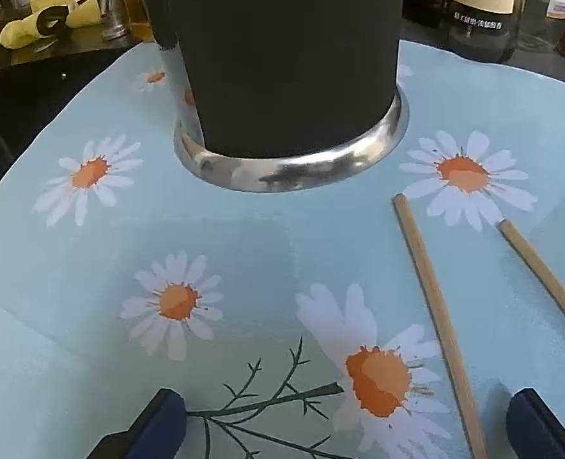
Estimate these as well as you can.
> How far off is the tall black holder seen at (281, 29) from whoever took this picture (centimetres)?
About 11.7 cm from the camera.
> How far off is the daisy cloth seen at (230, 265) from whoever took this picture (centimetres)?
About 14.4 cm from the camera.
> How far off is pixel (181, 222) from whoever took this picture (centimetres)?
About 16.0 cm from the camera.
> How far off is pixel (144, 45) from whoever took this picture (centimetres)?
About 28.8 cm from the camera.
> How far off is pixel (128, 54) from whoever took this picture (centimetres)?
About 28.2 cm from the camera.
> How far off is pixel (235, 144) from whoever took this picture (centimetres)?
About 15.9 cm from the camera.
